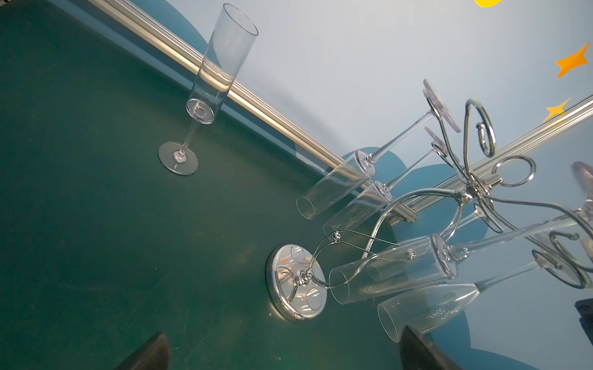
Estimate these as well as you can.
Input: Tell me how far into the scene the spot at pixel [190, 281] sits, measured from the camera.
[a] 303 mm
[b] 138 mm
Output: a
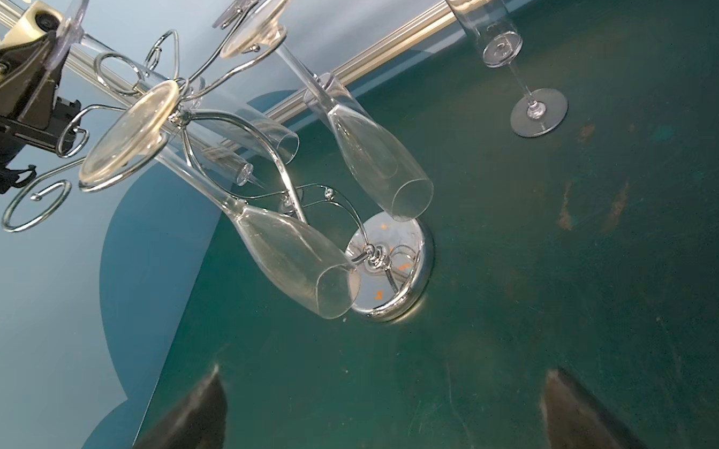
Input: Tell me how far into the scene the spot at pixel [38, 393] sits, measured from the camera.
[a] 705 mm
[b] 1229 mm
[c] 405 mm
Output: a
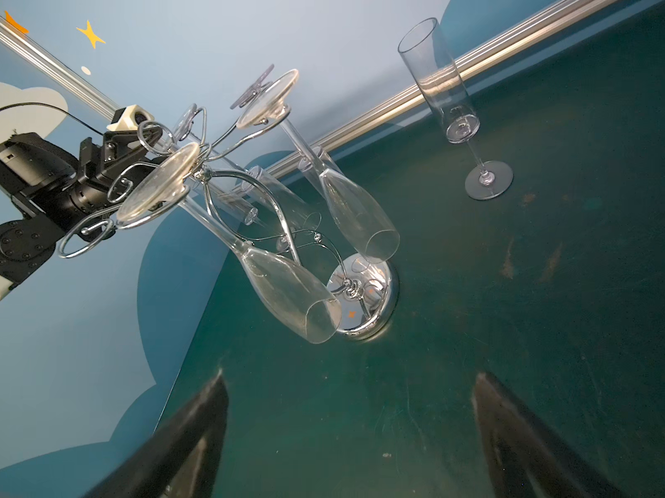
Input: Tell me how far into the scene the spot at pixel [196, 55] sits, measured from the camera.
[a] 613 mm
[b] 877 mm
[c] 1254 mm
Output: a
